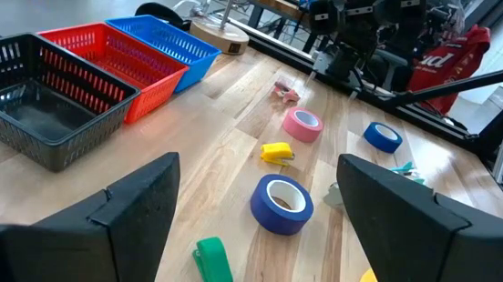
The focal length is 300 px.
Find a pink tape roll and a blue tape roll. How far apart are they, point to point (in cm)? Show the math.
Pink tape roll: pixel (302, 123), depth ≈ 45.7 cm
Blue tape roll: pixel (282, 221), depth ≈ 28.5 cm
Offset in the image plane ≈ 11.1 cm
Depth offset = 45.7 - 28.5 = 17.2 cm
Distance = sqrt(offset in the image plane^2 + depth offset^2) = sqrt(11.1^2 + 17.2^2) = 20.5 cm
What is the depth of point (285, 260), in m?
0.273
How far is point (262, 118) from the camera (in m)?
0.480
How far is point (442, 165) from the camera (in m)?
0.574
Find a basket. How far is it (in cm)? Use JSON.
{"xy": [34, 95], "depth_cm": 33.9}
